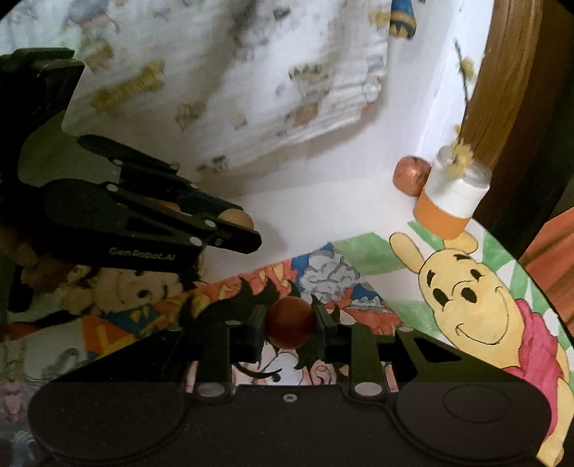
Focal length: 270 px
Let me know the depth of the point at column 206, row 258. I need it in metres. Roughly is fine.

About 0.26 m

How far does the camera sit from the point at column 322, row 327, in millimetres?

About 109 mm

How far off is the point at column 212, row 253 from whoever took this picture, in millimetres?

About 264 mm

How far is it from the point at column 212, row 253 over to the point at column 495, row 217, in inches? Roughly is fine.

About 21 in

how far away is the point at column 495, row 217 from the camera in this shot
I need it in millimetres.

About 438 mm

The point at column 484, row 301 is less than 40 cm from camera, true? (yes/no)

Yes

